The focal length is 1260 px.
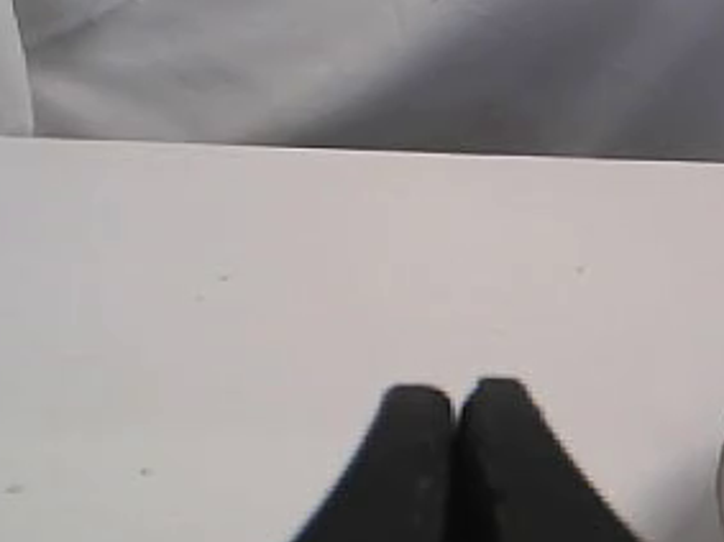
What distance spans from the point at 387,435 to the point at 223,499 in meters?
0.339

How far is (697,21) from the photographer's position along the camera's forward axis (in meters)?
0.852

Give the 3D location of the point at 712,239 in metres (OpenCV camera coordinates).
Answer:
(0.171, -0.015, 0.604)

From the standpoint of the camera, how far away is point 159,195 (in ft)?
2.036

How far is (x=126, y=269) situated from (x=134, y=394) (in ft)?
0.301

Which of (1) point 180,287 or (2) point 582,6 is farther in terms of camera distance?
(2) point 582,6

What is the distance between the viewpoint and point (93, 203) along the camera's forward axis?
613mm

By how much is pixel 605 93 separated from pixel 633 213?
27.5 cm

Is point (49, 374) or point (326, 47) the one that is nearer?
point (49, 374)

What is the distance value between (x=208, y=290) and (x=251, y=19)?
0.995 feet

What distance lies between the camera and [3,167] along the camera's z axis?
642 millimetres

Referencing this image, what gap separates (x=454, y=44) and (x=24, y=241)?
364mm

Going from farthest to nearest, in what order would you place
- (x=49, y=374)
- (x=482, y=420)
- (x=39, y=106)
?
(x=39, y=106) → (x=49, y=374) → (x=482, y=420)

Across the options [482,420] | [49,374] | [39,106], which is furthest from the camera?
[39,106]

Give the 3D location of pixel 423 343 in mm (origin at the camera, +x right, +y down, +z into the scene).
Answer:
(25, 30, 519)

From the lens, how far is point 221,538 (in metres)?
0.421

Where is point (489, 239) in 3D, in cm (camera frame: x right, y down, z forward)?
(6.1, -1.5, 59.7)

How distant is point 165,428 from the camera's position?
466 millimetres

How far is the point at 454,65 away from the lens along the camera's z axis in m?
0.848

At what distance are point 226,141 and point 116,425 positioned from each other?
0.407m

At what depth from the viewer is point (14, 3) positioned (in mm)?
747

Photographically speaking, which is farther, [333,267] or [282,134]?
[282,134]

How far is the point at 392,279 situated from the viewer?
0.562 meters
